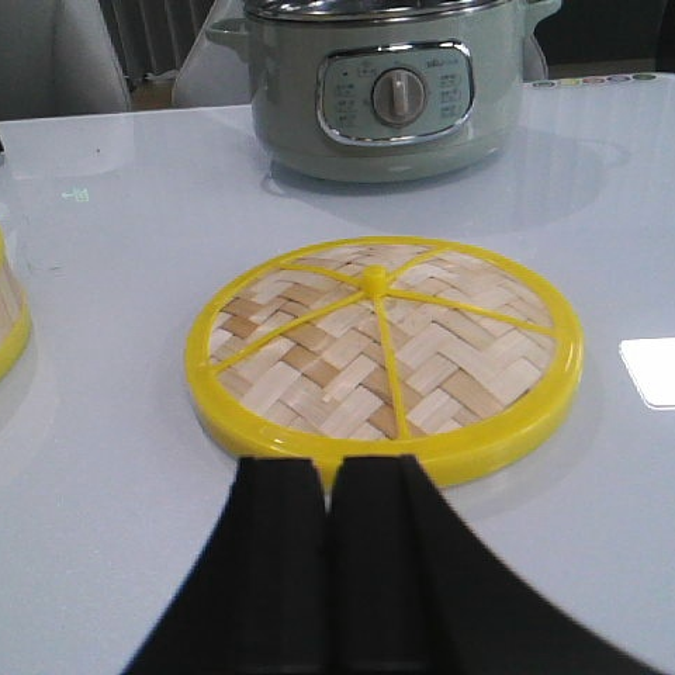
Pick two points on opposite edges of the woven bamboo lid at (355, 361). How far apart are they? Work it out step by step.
Actual span ≈ 20.7 cm
Opposite edges: (186, 361), (581, 361)
Span in the image = 581 - 186 = 395 px
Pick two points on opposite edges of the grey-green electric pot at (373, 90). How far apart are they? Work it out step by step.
Actual span ≈ 22.8 cm
Opposite edges: (252, 90), (521, 90)
Span in the image = 521 - 252 = 269 px
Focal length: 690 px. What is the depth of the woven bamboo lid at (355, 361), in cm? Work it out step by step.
Depth = focal length × actual span / span in the image = 690 × 20.7 / 395 = 36.2 cm
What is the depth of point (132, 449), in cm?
35.4
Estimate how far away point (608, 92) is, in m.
0.77
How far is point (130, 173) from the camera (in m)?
0.68
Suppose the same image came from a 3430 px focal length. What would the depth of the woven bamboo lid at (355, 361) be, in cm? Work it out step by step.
Depth = focal length × actual span / span in the image = 3430 × 20.7 / 395 = 179.7 cm
